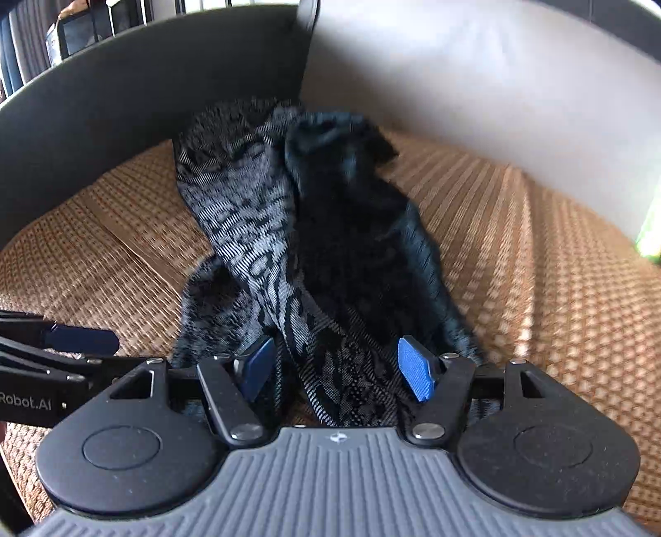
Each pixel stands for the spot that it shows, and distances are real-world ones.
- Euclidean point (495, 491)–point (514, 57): 24.6 in.
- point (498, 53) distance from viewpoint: 15.4 in.
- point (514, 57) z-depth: 14.9 in.
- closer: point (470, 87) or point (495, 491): Point (495, 491).
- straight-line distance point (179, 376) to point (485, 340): 9.4 in.
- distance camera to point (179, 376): 3.2 in.
